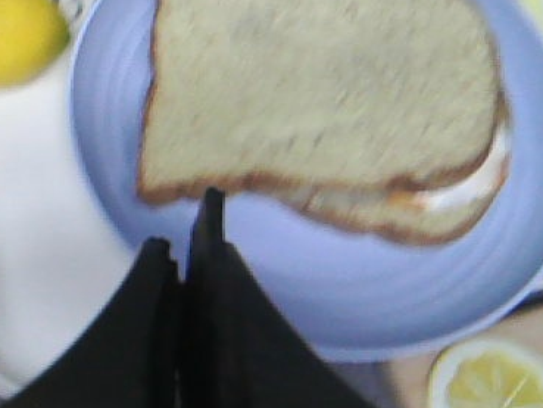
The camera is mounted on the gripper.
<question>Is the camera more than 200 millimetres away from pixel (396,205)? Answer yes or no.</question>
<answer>yes</answer>
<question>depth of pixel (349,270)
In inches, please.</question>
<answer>12.8 inches</answer>
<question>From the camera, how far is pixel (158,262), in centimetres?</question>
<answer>11.4 centimetres</answer>
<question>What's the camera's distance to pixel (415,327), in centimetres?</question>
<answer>30.6 centimetres</answer>
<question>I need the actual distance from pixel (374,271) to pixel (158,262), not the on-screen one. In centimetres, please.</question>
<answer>22.0 centimetres</answer>
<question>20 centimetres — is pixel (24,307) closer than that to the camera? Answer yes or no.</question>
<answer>no</answer>
